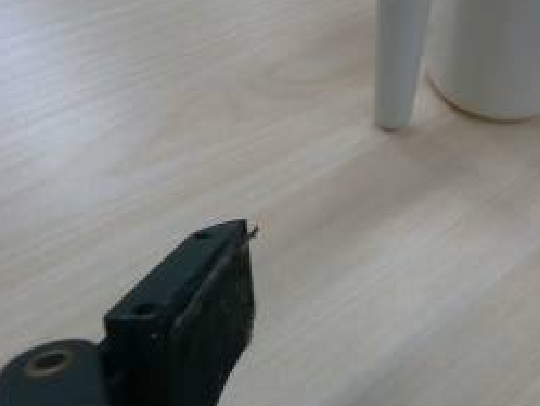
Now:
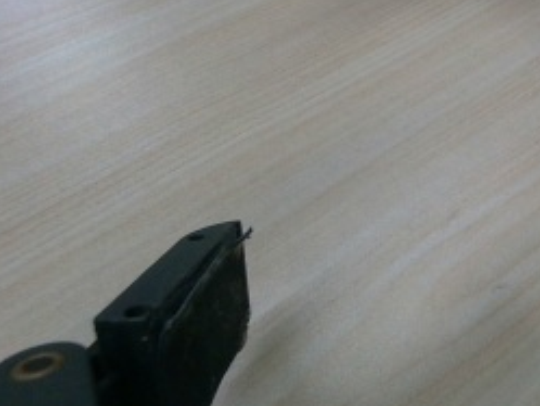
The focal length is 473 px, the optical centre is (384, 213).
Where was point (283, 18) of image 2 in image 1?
[276, 228]
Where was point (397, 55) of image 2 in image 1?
[383, 269]
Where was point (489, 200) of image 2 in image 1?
out of view
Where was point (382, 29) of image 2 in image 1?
[369, 239]
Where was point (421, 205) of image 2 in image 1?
out of view
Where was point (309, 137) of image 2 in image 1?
[300, 367]
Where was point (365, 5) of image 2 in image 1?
[353, 213]
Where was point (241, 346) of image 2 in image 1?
on the gripper
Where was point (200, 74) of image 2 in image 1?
hidden
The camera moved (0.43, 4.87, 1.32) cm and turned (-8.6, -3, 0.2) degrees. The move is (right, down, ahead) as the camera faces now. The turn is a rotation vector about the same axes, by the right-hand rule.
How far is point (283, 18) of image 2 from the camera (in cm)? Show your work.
In image 1: (276, 228)
Lens distortion: small
With the camera's turn undone = (276, 228) rotated by (8.6, 3, -0.2) degrees = (301, 157)
Disparity in y = 157 - 18 = 139 px
Pixels from centre = 157 - 213 = -56 px
Depth = (focal length * move down - pixels from centre * move ahead) / disparity = (473 * 4.87 - (-56) * 1.32) / 139 = (2303.51 - (-73.92)) / 139 = 2377.43 / 139 = 17.1 cm
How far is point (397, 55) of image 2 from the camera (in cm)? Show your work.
In image 1: (383, 269)
Lens distortion: small
With the camera's turn undone = (383, 269) rotated by (8.6, 3, -0.2) degrees = (408, 198)
Disparity in y = 198 - 55 = 143 px
Pixels from centre = 198 - 213 = -15 px
Depth = (focal length * move down - pixels from centre * move ahead) / disparity = (473 * 4.87 - (-15) * 1.32) / 143 = (2303.51 - (-19.8)) / 143 = 2323.31 / 143 = 16.2 cm
